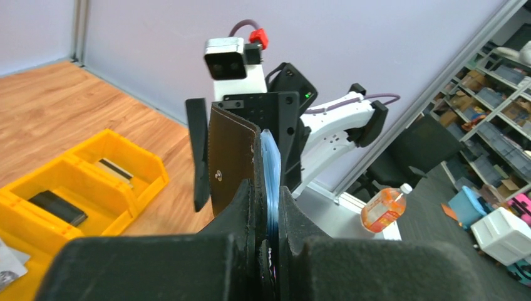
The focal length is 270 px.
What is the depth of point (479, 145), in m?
4.568
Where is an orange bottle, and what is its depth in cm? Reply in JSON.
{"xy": [384, 208], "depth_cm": 89.4}
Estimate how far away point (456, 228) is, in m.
3.478
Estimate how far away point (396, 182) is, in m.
2.392
